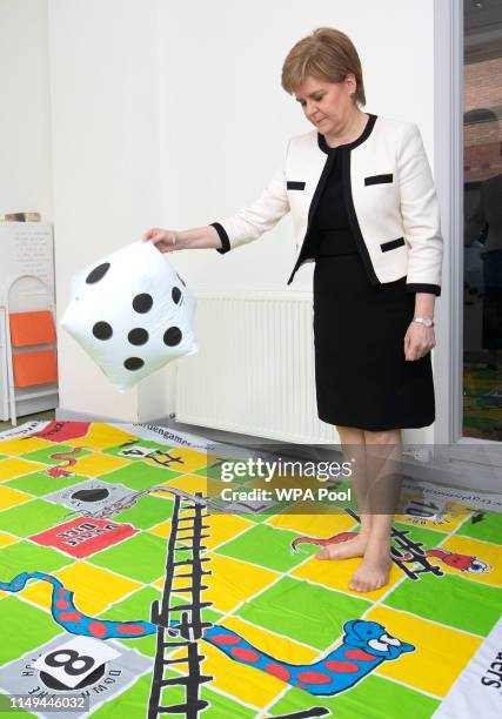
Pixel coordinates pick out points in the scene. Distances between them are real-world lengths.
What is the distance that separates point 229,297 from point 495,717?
194cm

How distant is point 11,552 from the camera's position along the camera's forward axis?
2.04 metres

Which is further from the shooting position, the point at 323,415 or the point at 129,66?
the point at 129,66

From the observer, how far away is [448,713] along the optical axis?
4.32ft

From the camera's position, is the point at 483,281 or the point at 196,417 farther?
the point at 196,417

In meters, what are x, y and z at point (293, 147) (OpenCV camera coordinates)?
(0.11, -0.53, 1.81)

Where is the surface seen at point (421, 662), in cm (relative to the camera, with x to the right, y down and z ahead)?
(35, 62, 148)

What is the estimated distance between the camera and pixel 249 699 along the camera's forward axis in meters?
1.37

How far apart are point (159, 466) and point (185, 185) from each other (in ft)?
4.14

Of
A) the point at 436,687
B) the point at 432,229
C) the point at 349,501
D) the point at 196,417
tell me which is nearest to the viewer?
the point at 436,687

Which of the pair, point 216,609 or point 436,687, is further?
point 216,609

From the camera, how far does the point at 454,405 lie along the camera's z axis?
8.43 feet

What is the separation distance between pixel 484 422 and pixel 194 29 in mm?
2030

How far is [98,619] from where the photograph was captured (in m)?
1.67

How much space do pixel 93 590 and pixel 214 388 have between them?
135 centimetres

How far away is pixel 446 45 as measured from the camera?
2.39 meters

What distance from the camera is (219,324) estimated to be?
299 centimetres

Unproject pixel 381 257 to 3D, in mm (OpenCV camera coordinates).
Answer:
(306, -238, 1688)

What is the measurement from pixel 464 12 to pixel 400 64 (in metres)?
0.26

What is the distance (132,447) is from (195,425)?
1.14 feet

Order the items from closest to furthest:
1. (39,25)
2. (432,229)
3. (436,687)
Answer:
(436,687), (432,229), (39,25)

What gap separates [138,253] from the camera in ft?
5.58

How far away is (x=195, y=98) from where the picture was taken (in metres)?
3.12
